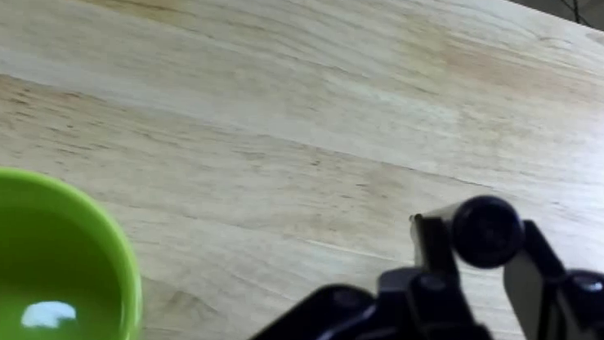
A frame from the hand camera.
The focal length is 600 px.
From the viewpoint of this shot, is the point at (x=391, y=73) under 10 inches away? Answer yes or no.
No

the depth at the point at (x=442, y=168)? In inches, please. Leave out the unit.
13.3

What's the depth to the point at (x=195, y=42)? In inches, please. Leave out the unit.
13.0

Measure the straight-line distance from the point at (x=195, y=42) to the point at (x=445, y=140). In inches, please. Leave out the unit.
5.8

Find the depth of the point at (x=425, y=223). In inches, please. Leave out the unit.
6.3

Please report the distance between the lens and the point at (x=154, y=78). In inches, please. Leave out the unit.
12.5

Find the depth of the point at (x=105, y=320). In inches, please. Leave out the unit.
10.4

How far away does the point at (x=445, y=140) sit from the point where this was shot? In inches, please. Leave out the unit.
13.6

